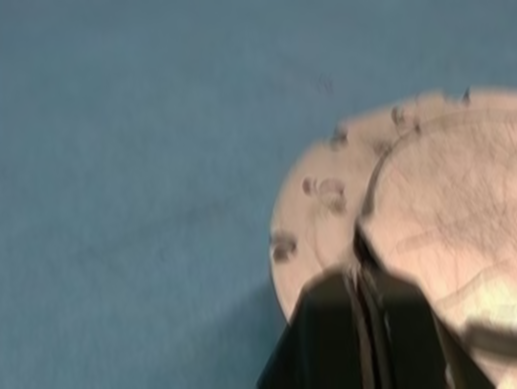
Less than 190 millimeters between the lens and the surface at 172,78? No
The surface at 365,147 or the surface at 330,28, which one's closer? surface at 365,147
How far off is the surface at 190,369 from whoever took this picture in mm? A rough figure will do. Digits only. 139
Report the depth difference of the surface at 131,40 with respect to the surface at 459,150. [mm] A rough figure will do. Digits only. 142
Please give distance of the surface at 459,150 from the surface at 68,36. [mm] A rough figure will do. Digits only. 199
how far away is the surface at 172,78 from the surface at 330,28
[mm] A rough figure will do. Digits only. 85
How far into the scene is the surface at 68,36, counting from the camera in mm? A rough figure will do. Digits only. 270
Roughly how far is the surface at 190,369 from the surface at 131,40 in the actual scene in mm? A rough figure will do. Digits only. 172
